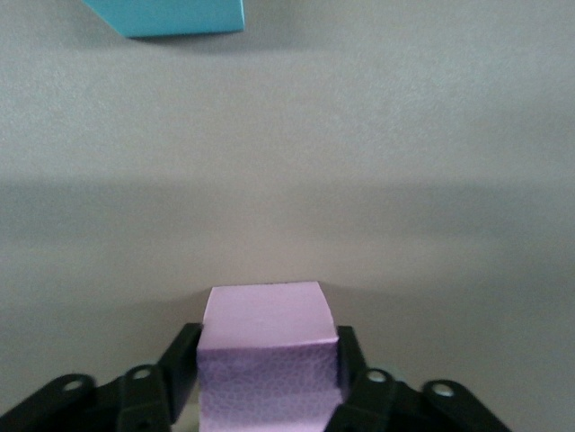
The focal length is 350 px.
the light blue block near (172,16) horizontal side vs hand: left
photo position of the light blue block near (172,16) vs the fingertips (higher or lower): higher
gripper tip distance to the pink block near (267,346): 3.7 centimeters
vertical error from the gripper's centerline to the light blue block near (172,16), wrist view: up by 15.1 centimeters
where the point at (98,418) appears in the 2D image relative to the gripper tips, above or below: below
